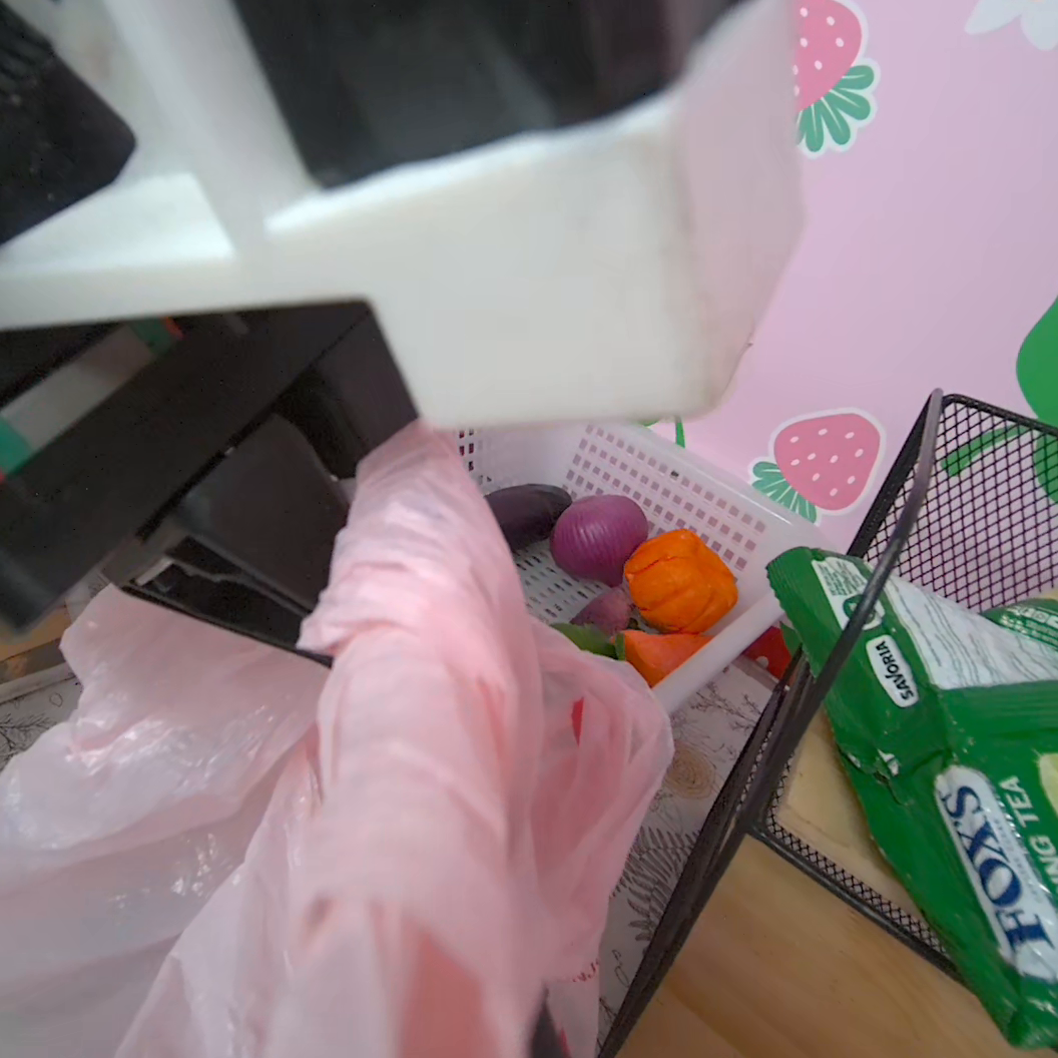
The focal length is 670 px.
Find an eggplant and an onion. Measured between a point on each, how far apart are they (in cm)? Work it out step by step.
Eggplant: pixel (535, 503), depth: about 53.9 cm
Onion: pixel (601, 528), depth: about 49.7 cm
Difference across the image: about 4.6 cm
Depth difference = 53.9 - 49.7 = 4.2 cm
Distance = sqrt(difference across the image^2 + depth difference^2) = sqrt(4.6^2 + 4.2^2) = 6.2 cm
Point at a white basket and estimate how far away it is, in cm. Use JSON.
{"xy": [688, 495], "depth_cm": 51.9}
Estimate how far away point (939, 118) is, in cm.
38.4
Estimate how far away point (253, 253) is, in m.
0.05
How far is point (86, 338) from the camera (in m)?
0.09
